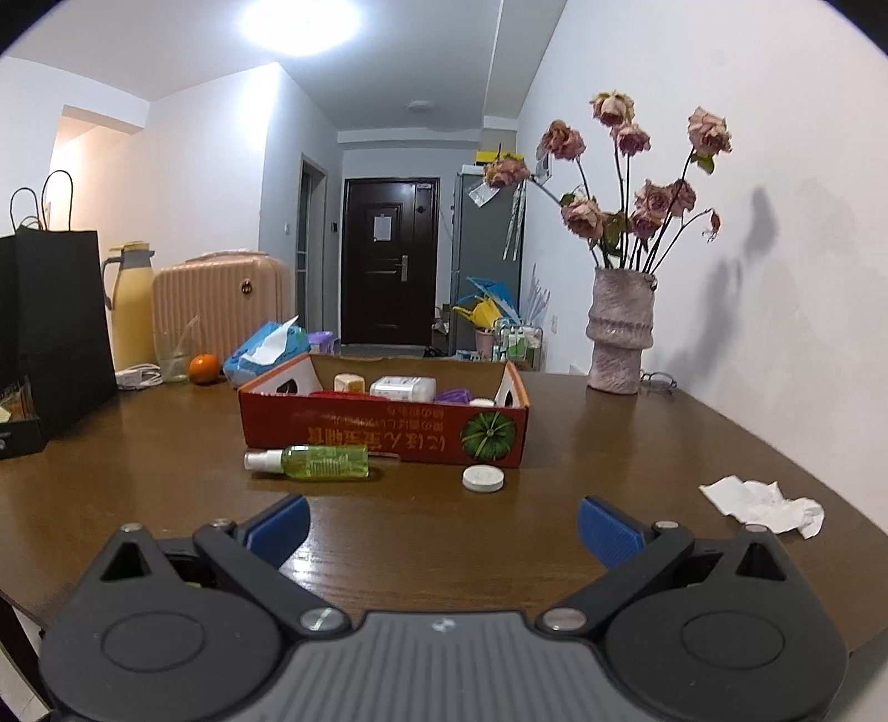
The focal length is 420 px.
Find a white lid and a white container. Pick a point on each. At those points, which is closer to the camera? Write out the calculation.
White lid: at (482, 480), depth ≈ 39.3 cm
White container: at (420, 389), depth ≈ 56.3 cm
Compare the depths: 39.3 < 56.3
Answer: white lid
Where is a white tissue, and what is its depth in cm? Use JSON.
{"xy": [753, 502], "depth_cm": 34.0}
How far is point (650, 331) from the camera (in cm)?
71.3
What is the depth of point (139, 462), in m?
0.388
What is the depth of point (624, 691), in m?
0.040
